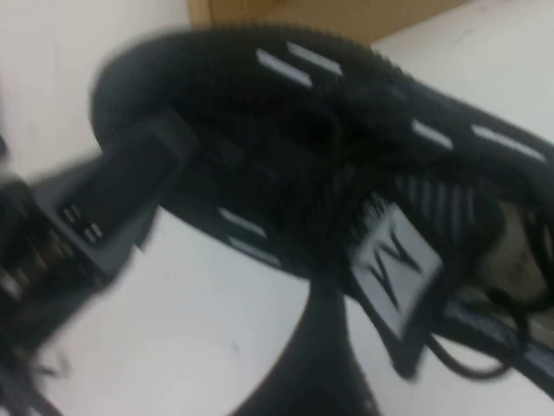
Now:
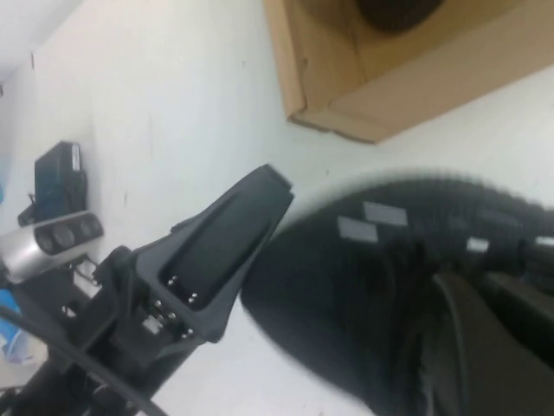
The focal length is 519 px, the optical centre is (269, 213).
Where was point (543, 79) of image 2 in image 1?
[443, 25]
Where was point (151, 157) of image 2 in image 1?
[57, 87]
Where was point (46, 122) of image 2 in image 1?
out of view
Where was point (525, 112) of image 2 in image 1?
[425, 57]
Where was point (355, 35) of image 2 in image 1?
out of view
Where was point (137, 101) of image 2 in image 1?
[41, 26]
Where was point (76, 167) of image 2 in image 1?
out of view
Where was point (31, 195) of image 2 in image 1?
out of view
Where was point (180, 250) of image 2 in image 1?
moved
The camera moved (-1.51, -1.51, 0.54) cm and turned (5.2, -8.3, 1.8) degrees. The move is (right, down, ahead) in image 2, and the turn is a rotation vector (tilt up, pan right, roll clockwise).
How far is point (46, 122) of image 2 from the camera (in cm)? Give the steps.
Same point in image 1: out of view, so can't triangulate
Depth by eye ~ 98.9 cm
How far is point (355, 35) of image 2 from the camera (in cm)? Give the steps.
Same point in image 1: out of view, so can't triangulate
Depth by eye ~ 51.4 cm
